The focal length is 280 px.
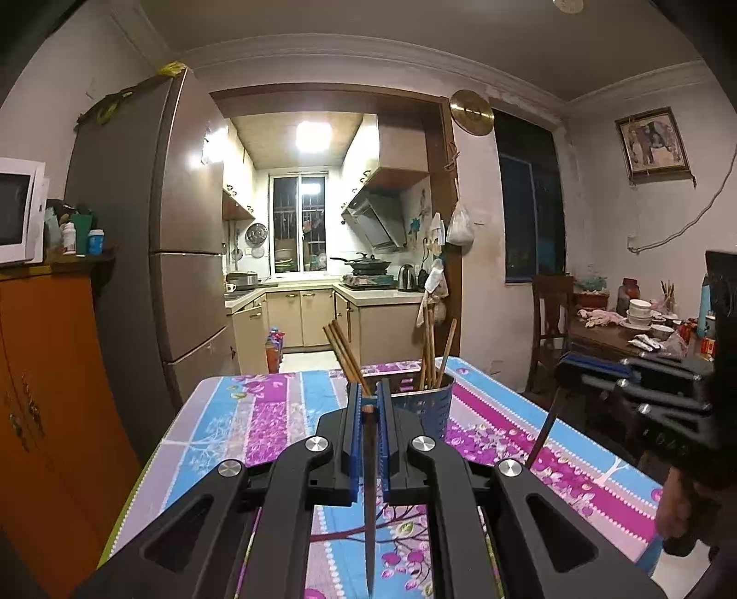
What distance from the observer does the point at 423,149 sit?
1.721 meters

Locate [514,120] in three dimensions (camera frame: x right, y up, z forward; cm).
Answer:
(117.4, 153.8, 165.3)

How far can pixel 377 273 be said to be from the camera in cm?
243.3

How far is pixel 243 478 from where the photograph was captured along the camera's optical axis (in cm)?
6.5

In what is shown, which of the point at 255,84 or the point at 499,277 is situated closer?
the point at 255,84

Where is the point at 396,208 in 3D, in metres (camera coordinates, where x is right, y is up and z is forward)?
(0.261, 0.931, 2.382)

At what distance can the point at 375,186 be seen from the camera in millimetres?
2168

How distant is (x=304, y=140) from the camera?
2493mm

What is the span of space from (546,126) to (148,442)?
3331 mm

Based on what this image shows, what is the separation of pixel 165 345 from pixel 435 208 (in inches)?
66.15

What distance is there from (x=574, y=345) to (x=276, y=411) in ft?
3.781

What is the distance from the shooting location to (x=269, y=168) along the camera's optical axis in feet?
10.500

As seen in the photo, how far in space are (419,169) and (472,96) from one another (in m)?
0.688

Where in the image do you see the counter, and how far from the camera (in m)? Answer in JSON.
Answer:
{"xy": [258, 414], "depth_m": 0.536}

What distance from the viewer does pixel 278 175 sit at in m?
3.307

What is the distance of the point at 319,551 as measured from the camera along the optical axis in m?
0.233

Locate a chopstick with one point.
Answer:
(369,497)

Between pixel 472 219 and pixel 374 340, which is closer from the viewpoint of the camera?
pixel 472 219

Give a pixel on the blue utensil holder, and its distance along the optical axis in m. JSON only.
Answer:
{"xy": [428, 410], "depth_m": 0.354}

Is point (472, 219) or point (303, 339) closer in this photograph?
point (472, 219)
